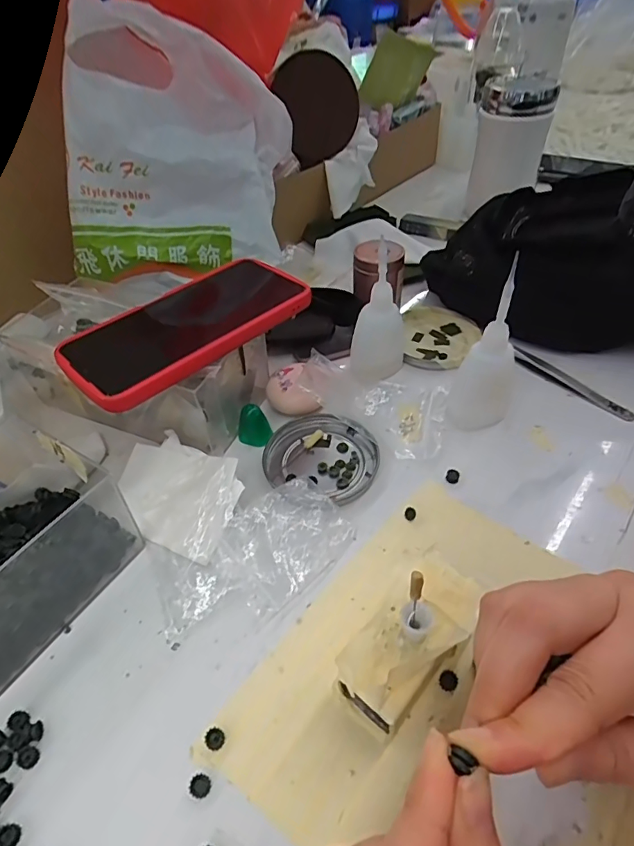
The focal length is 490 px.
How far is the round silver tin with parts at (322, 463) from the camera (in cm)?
34.3
